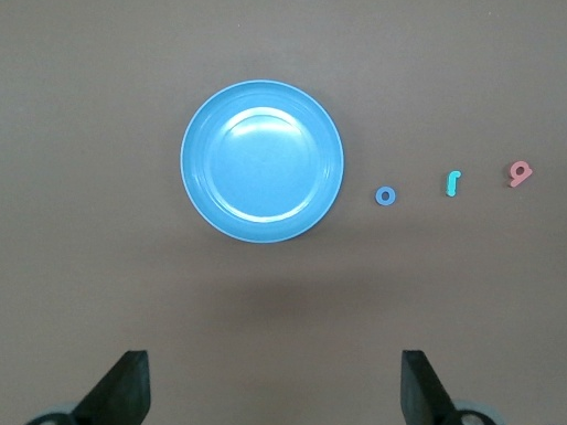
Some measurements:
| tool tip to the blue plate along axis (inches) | 15.0 |
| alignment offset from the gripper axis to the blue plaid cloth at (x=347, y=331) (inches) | no blue plaid cloth in view |
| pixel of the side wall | no side wall visible |
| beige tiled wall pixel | not in the image |
